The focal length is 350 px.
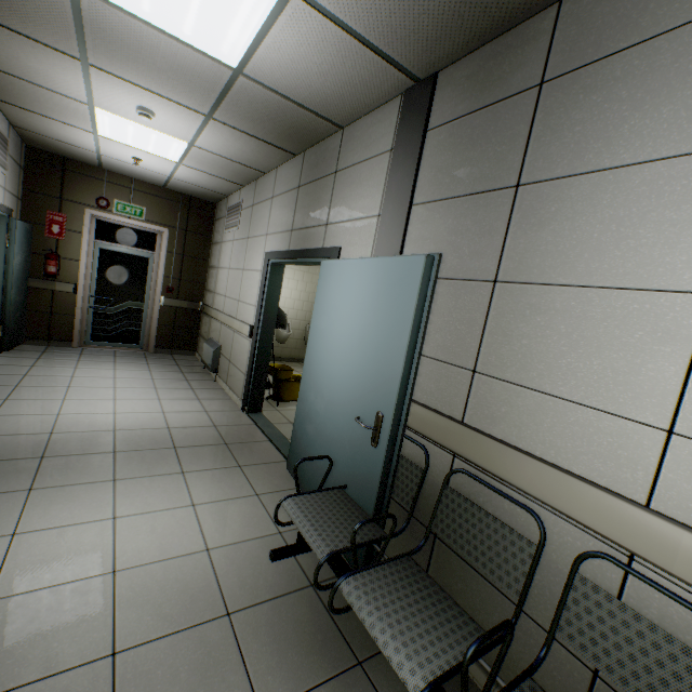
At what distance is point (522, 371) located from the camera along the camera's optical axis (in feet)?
5.43

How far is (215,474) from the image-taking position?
311 centimetres

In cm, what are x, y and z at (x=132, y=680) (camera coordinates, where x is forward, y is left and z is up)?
(144, 89, -140)

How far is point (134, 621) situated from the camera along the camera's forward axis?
5.53ft

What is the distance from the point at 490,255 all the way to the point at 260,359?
11.3 feet

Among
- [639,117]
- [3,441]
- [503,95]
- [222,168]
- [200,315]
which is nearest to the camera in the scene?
[639,117]

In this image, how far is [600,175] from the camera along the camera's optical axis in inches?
57.3

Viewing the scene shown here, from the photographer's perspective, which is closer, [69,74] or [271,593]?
[271,593]

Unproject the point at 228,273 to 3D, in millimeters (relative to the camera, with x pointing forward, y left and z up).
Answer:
(6066, 2057, 1280)

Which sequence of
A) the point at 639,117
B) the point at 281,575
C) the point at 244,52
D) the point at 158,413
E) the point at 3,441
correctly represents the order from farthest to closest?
the point at 158,413, the point at 3,441, the point at 244,52, the point at 281,575, the point at 639,117

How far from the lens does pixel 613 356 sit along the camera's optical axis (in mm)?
1365

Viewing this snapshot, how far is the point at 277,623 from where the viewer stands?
181 cm

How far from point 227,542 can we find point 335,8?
10.8 feet

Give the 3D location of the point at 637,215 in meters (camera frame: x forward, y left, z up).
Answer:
(1.34, -1.13, 0.50)

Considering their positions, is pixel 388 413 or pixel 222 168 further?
pixel 222 168

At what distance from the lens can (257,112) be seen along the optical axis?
3219 millimetres

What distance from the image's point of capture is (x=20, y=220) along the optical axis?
17.8ft

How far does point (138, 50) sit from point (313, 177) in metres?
1.67

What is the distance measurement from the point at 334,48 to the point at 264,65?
24.3 inches

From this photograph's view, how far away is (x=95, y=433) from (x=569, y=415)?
13.1 feet

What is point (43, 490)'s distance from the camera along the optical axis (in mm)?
2484

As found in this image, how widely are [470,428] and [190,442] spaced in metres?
2.95

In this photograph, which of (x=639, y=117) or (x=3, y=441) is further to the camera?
(x=3, y=441)
